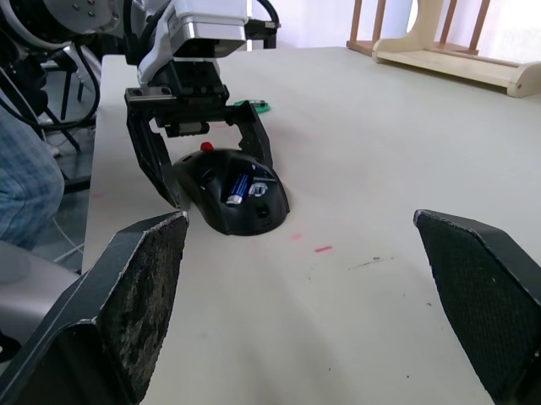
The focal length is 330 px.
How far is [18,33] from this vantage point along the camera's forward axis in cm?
25.9

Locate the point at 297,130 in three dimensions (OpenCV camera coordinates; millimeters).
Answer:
(28, -74, 360)

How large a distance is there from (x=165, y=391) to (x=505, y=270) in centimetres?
12.0

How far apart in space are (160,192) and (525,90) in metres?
0.564

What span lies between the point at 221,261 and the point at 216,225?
1.22 inches

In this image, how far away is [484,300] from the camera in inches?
2.75

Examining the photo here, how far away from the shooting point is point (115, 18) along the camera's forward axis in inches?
10.65

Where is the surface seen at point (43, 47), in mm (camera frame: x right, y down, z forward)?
(-193, -127, 276)

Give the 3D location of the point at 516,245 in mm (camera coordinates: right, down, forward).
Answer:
(52, 10, 70)

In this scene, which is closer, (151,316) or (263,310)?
(151,316)

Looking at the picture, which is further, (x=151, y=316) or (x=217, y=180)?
(x=217, y=180)

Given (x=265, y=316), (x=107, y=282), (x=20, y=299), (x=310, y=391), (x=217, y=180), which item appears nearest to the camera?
(x=107, y=282)

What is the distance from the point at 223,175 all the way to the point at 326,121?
205mm

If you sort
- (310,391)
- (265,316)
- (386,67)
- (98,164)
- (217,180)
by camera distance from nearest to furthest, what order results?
(310,391), (265,316), (217,180), (98,164), (386,67)

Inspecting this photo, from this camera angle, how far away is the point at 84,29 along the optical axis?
10.50 inches

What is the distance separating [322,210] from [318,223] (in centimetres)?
1.5

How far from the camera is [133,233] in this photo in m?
0.073

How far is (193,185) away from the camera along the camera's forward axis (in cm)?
22.8

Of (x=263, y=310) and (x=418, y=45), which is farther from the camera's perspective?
(x=418, y=45)

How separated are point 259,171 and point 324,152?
10.7 centimetres

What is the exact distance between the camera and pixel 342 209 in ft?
0.769

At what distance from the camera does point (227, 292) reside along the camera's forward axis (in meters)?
0.168

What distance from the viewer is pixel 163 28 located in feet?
0.689
